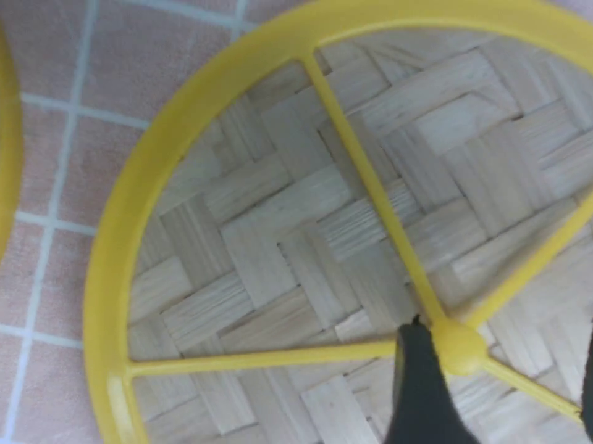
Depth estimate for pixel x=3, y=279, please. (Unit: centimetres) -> around 20.7 cm
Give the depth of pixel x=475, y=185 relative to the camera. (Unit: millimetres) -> around 200 mm
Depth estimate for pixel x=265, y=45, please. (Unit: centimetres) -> around 19.7 cm
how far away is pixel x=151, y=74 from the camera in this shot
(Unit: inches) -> around 8.2 in
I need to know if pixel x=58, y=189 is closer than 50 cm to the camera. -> yes
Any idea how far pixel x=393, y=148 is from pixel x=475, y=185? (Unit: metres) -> around 0.032 m
